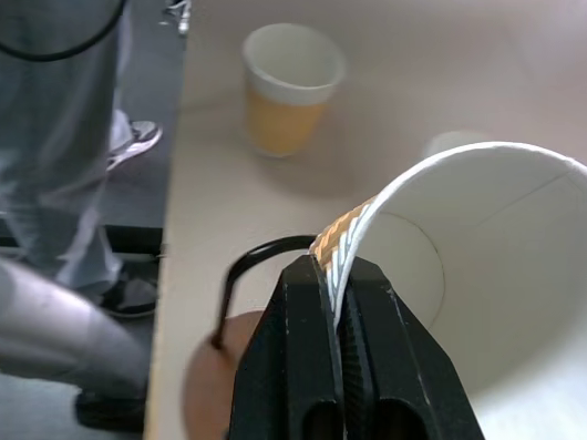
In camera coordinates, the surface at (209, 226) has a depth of 13 inches.
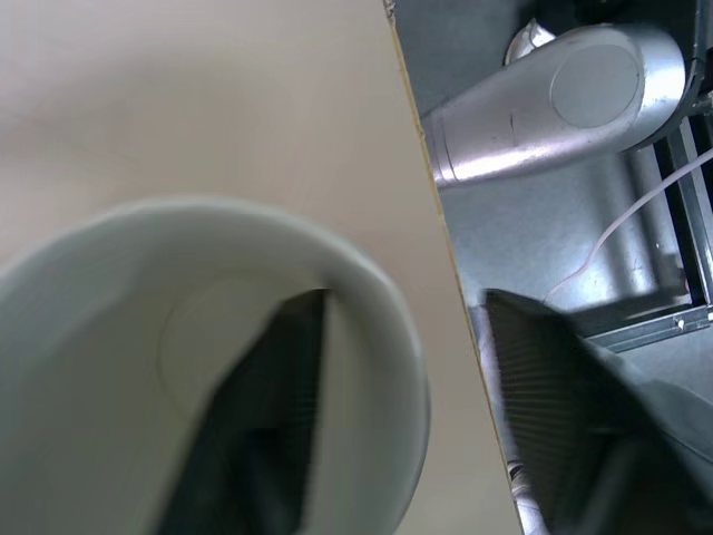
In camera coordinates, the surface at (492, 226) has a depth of 38 inches.
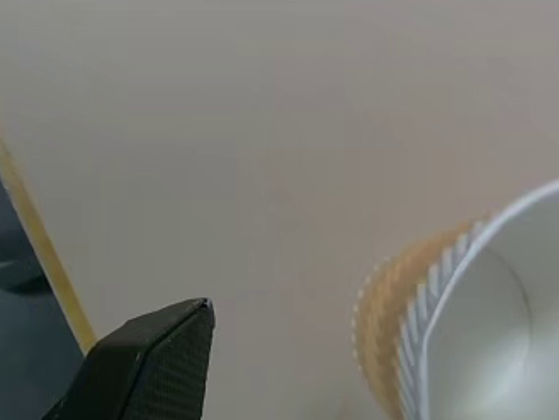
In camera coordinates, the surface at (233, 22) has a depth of 8 inches.
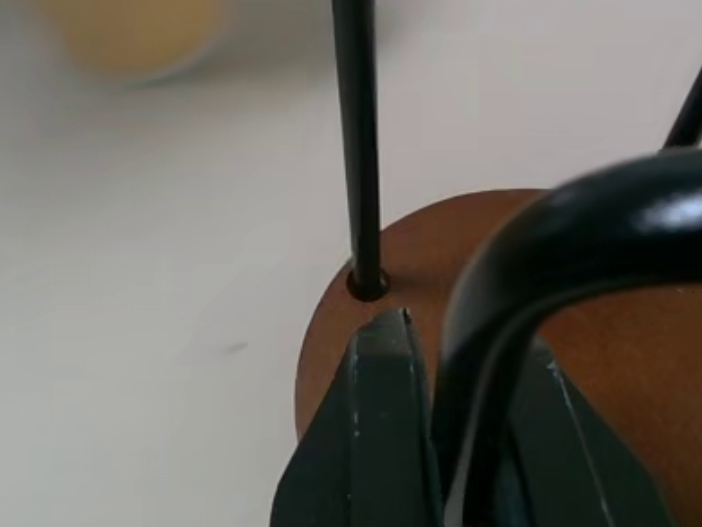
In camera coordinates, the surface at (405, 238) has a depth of 6 inches.
